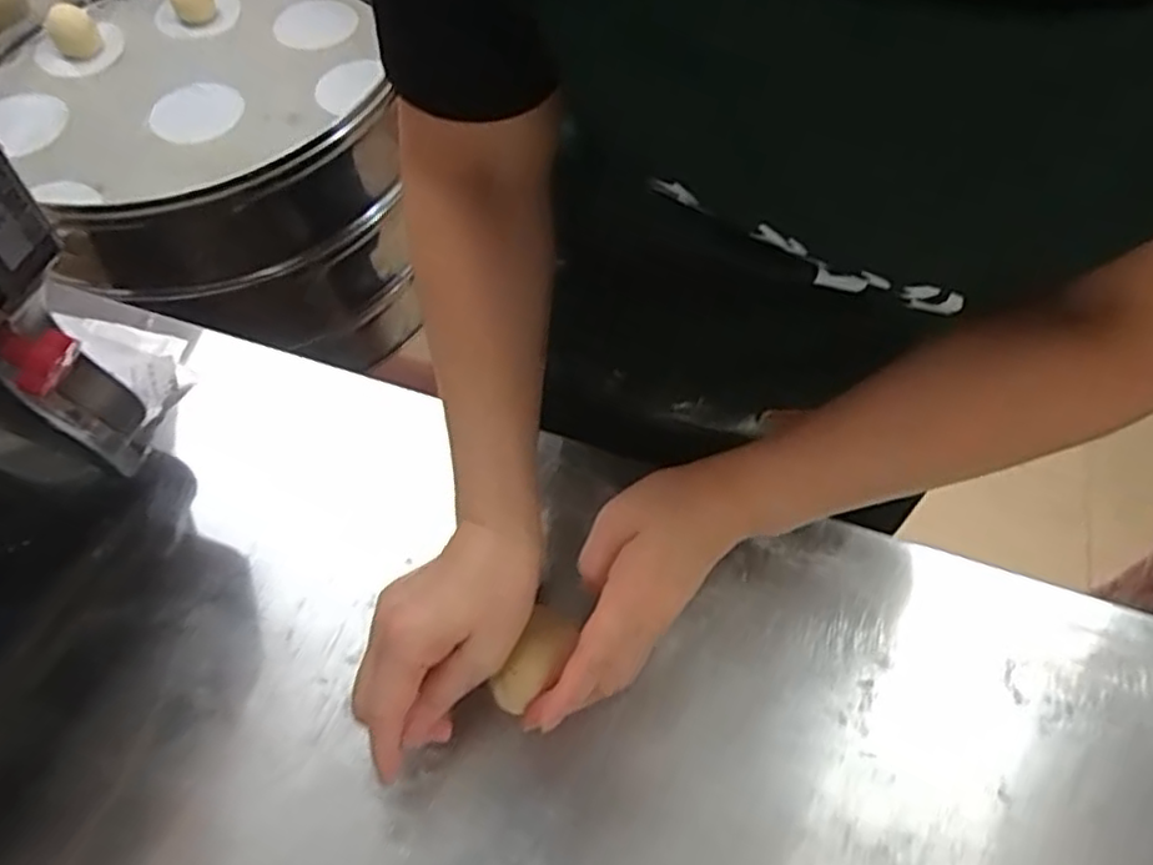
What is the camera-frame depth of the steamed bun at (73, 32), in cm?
87.4
